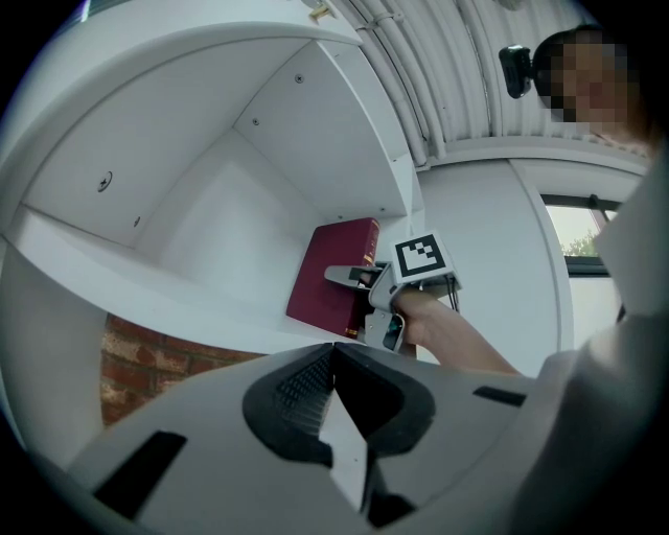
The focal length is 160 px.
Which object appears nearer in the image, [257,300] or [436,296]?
[436,296]

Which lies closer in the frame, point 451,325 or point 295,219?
point 451,325

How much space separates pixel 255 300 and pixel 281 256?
0.114 meters

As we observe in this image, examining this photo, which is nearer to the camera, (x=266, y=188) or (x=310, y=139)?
(x=310, y=139)

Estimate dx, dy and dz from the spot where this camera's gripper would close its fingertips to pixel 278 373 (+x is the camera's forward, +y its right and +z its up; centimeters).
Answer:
(-4.7, -3.4, 0.3)

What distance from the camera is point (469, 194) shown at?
2.885ft

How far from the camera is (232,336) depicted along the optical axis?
0.066m

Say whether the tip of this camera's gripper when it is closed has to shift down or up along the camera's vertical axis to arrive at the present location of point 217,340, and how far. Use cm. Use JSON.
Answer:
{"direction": "up", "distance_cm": 1.9}

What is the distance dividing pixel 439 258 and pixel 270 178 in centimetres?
36.8

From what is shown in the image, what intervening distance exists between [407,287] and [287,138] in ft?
1.113

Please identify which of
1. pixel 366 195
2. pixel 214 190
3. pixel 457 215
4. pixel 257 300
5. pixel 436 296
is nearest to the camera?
pixel 436 296

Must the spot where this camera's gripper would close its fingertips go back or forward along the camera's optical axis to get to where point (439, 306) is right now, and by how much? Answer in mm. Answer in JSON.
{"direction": "forward", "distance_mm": 51}

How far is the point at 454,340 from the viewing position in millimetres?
139

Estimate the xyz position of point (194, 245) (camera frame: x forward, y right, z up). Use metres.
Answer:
(0.215, -0.235, 0.036)

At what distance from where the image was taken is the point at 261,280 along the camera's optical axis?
315 mm

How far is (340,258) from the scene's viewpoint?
298 mm

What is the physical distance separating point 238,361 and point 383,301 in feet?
1.250

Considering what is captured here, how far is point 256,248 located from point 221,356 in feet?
0.881

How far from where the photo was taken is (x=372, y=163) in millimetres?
266

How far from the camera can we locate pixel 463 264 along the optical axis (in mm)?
745

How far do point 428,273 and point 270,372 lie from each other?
16.8 centimetres

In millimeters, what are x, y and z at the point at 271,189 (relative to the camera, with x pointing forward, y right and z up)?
(326, -144, 176)

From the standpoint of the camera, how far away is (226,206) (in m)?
0.253

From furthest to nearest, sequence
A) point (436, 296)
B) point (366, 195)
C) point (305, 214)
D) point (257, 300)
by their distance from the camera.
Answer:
point (305, 214)
point (366, 195)
point (257, 300)
point (436, 296)

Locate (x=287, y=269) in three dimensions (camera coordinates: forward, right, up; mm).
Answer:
(367, -110, -6)

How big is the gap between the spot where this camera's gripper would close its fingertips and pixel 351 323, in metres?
0.129

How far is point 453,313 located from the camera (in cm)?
15.3
